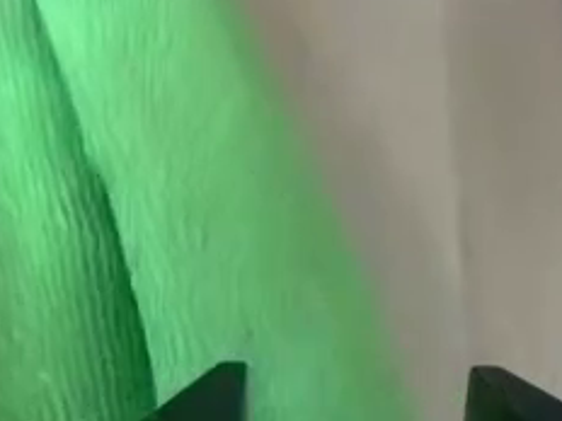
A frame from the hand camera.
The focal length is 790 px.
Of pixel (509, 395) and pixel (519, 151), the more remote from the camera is pixel (519, 151).
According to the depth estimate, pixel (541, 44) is 24.1 centimeters from the camera.
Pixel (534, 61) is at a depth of 23.7 centimeters.
